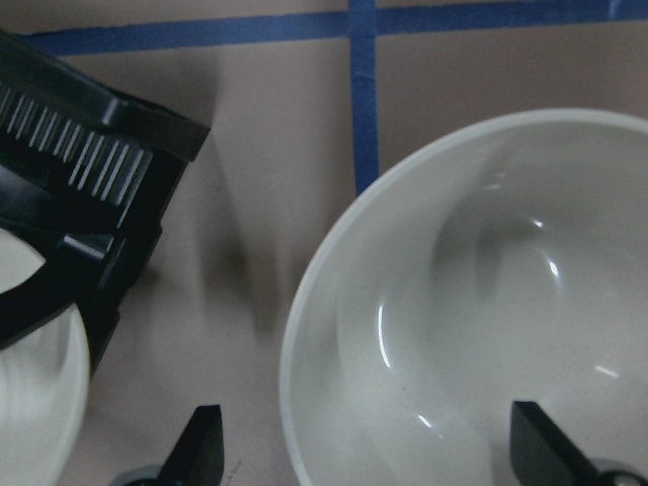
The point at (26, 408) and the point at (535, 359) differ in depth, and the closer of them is the point at (26, 408).
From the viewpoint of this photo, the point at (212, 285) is 20.0cm away.
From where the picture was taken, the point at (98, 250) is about 16.2cm away.
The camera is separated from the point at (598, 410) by 20.3cm.
